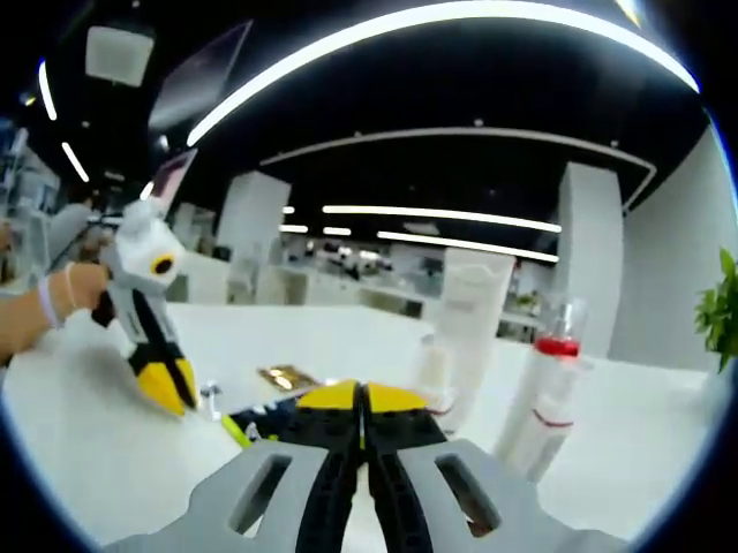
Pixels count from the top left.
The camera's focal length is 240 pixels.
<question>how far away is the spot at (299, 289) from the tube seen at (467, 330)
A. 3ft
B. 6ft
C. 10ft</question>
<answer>C</answer>
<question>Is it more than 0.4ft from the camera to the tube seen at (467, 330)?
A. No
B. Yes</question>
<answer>B</answer>
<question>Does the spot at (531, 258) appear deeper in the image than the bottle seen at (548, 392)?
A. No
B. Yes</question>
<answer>B</answer>
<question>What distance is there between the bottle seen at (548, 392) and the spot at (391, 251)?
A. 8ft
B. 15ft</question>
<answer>B</answer>
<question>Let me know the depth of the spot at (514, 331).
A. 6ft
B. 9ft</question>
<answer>B</answer>
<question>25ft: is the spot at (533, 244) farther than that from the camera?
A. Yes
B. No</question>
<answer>B</answer>
